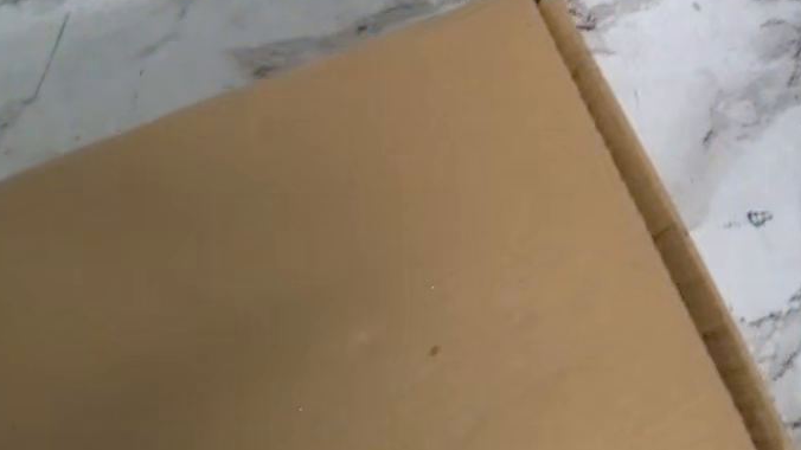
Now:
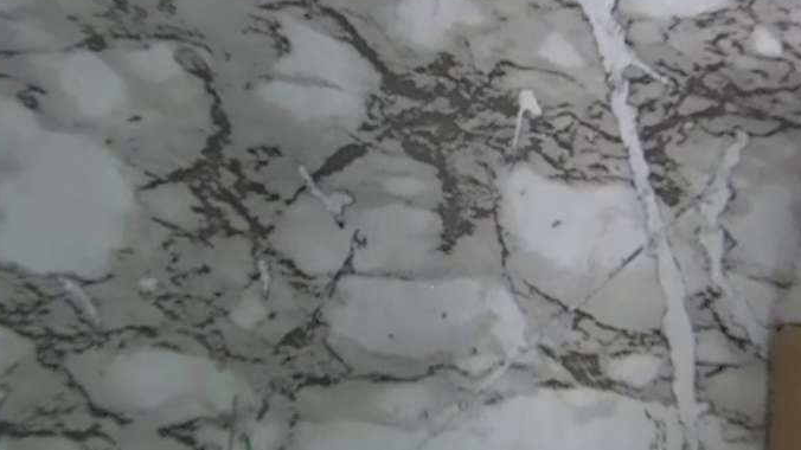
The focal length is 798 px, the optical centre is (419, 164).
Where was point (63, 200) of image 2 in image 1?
out of view
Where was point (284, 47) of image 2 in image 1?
out of view
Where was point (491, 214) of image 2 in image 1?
out of view
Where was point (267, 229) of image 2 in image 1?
out of view
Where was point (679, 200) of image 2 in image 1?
out of view
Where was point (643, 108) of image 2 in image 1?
out of view
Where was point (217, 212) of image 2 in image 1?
out of view
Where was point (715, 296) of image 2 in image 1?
out of view
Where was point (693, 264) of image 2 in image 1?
out of view
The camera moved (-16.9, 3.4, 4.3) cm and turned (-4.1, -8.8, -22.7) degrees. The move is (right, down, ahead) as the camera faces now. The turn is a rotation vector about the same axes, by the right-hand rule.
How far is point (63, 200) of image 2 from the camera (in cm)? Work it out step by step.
In image 1: out of view, so can't triangulate
Depth ≈ 12.5 cm
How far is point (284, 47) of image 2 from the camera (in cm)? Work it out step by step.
In image 1: out of view, so can't triangulate
Depth ≈ 13.3 cm
